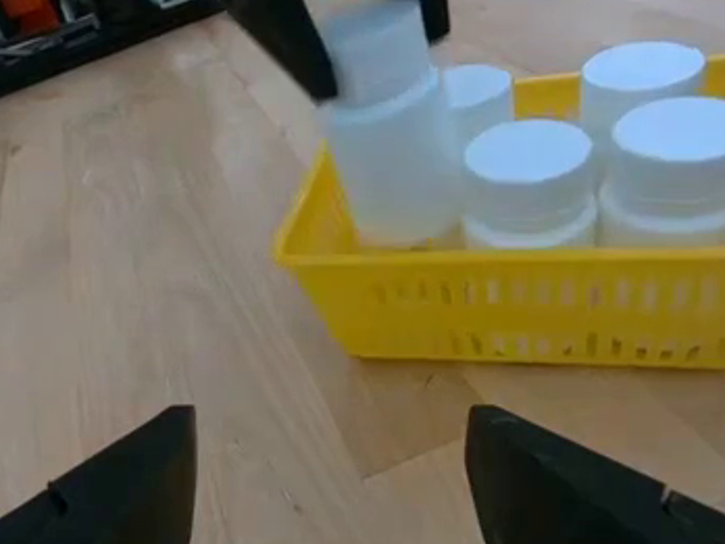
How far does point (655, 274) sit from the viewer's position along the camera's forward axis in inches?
7.58

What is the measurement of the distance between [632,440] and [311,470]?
3.90 inches

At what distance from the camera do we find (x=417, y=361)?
0.829 ft

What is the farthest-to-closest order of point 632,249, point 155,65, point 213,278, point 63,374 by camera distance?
point 155,65 > point 213,278 > point 63,374 > point 632,249

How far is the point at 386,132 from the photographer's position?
201 millimetres

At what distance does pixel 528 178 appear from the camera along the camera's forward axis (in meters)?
0.200

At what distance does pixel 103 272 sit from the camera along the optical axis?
0.342 m

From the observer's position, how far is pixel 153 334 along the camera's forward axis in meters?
0.294

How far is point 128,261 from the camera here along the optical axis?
34.4 cm

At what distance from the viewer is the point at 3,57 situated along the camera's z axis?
2.030 ft

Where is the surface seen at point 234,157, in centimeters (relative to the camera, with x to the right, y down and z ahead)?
(-8.0, -7.0, 41.3)

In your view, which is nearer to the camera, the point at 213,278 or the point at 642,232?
the point at 642,232

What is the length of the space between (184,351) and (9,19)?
2486 millimetres

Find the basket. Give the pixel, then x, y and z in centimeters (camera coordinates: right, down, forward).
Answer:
(573, 313), at (6.2, 1.3, 21.1)

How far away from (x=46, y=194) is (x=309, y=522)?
321mm

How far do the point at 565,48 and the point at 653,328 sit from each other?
26.8 cm

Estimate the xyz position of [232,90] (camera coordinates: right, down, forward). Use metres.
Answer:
(-0.098, -0.134, 0.498)

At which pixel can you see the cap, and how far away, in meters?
(380, 40), 0.190 meters

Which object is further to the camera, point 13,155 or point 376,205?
point 13,155
